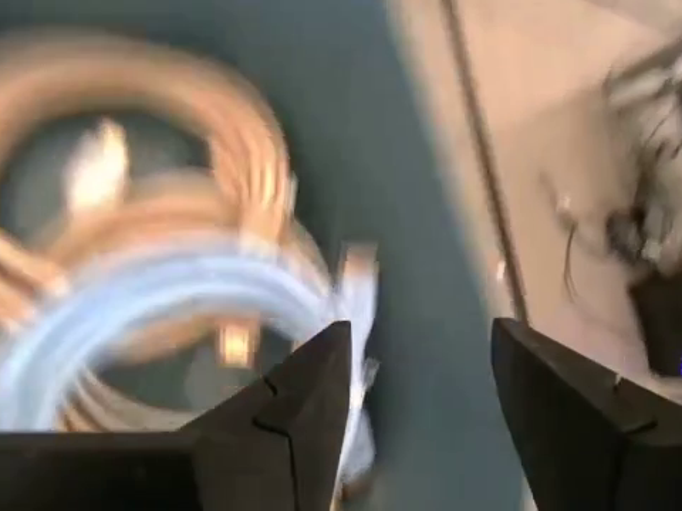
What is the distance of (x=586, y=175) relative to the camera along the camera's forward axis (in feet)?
6.59

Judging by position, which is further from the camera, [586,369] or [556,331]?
[556,331]

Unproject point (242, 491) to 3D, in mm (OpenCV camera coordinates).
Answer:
(-9, 23, 44)

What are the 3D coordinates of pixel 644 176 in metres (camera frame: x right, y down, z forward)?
(1.552, -0.404, 2.219)

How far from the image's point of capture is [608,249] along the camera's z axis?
198.7 cm

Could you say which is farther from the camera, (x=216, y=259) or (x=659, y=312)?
(x=659, y=312)

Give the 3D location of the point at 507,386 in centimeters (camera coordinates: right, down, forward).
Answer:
(3.4, 2.7, 9.2)

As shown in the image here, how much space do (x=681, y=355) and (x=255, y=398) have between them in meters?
2.39

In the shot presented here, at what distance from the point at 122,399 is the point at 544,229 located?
72.61 inches

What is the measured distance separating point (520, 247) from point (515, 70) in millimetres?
783

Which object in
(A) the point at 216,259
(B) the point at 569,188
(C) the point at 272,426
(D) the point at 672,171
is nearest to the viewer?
(C) the point at 272,426

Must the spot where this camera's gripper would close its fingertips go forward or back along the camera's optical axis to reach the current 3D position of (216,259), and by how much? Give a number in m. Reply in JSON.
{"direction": "forward", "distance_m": 0.075}

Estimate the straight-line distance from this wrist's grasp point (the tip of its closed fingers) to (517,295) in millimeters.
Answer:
1655

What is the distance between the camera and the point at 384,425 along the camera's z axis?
23.3cm

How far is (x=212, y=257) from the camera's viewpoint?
18.2 centimetres

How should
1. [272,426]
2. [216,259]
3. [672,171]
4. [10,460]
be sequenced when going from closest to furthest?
[10,460] → [272,426] → [216,259] → [672,171]

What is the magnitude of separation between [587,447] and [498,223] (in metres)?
1.69

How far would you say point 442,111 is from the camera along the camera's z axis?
1.63m

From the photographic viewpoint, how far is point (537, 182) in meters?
1.82

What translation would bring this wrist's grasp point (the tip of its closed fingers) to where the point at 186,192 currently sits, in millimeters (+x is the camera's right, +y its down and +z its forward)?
(-89, -48, 106)

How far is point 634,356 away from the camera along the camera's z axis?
1935 mm

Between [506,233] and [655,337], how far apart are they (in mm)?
969

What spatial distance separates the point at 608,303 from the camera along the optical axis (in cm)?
191.1

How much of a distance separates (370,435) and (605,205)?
220.9cm

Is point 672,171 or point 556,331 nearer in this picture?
point 556,331

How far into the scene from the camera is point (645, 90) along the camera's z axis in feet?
7.81

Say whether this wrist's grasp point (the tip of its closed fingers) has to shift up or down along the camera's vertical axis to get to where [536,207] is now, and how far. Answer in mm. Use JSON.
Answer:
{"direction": "up", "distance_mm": 210}
